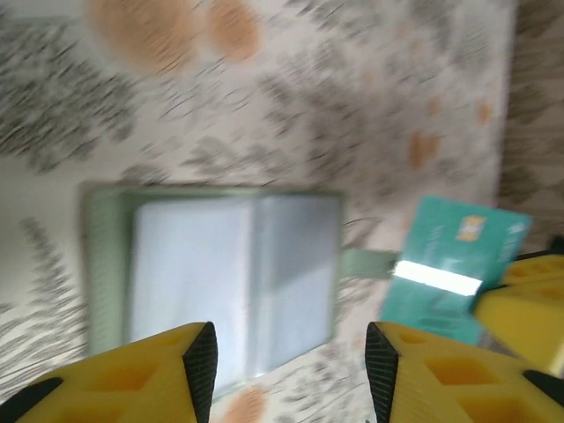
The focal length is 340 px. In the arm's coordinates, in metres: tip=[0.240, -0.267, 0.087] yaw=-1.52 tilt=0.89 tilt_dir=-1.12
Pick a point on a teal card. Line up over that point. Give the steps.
Teal card: at (461, 246)
Spot straight below the gripper: (164, 283)
Offset right in the picture ≈ 0.092 m
Offset up in the picture ≈ 0.010 m
Picture right, in the arm's axes = (cos(yaw), sin(yaw)) = (cos(-1.52), sin(-1.52)) = (0.051, -0.999)
Picture up, in the arm's axes = (-sin(yaw), cos(yaw)) = (0.999, 0.051)
Move = offset right × picture right + offset up × picture up = 0.092 × (0.051, -0.999) + 0.010 × (0.999, 0.051) = (0.015, -0.091) m
New position = tip + move = (0.240, -0.267) + (0.015, -0.091) = (0.255, -0.358) m
Length of the move = √(0.015² + (-0.091)²) = 0.092 m
Lined up to begin with (within 0.02 m)? 0.092 ≥ 0.02, so no
